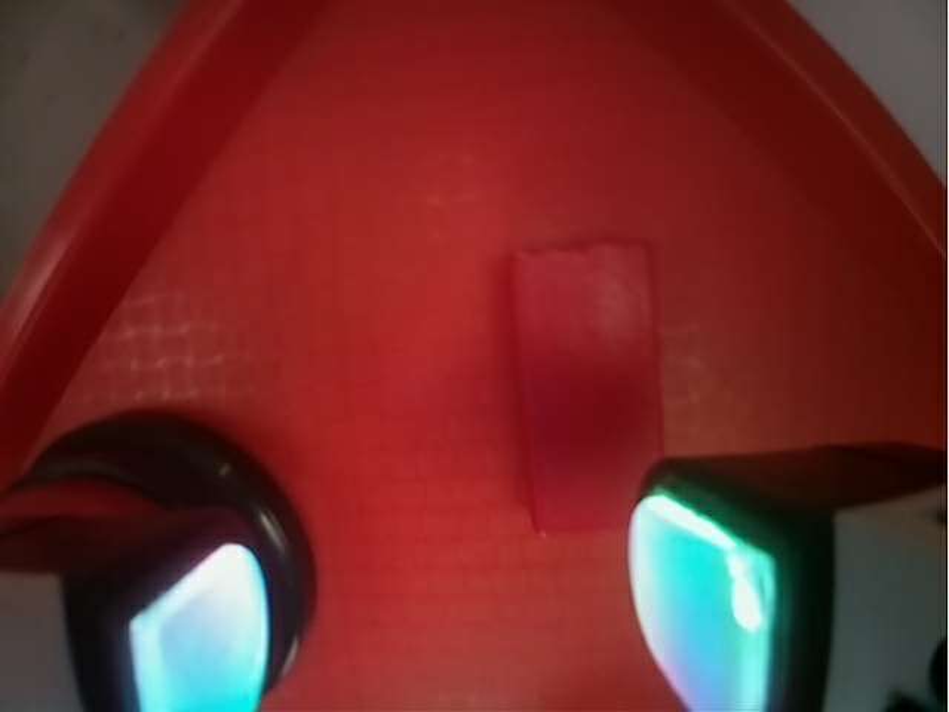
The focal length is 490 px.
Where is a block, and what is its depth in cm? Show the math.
Position in the image: (586, 381)
Edge pixels: (576, 249), (604, 528)
Span in the image = √((604 − 576)² + (528 − 249)²) = 280 px
Actual span ≈ 6.0 cm
Depth = focal length × actual span ÷ span in the image = 490 × 6.0 ÷ 280 = 10.5 cm
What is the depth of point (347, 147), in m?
0.110
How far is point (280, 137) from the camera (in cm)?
11.1
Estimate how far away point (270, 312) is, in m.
0.117
